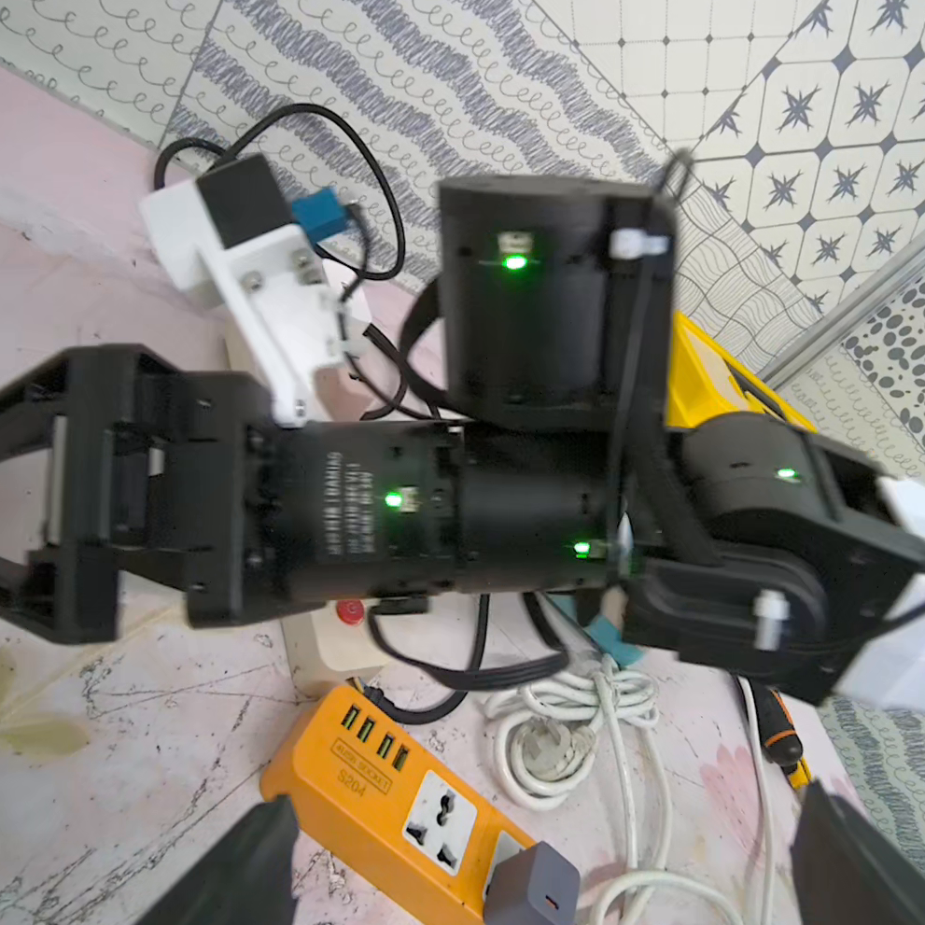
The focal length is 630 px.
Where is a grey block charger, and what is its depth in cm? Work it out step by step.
Pixel: (532, 896)
Opposite edges: (483, 922), (580, 873)
Apparent size = sqrt((580 - 483)^2 + (922 - 873)^2) = 109 px
Physical size: about 4.8 cm
Distance = focal length * physical size / apparent size = 630 * 4.8 / 109 = 27.7 cm
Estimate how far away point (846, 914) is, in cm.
8.4
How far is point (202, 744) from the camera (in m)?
0.280
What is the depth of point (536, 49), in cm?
55.5
